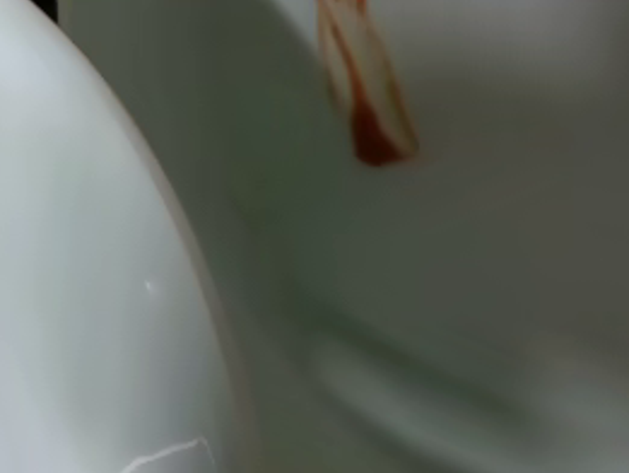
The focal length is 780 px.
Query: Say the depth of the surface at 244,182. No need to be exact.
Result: 126 millimeters
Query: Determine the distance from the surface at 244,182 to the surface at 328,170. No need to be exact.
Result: 14 millimeters
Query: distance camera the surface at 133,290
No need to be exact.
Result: 105 millimeters
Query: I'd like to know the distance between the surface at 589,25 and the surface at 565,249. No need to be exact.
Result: 33 millimeters
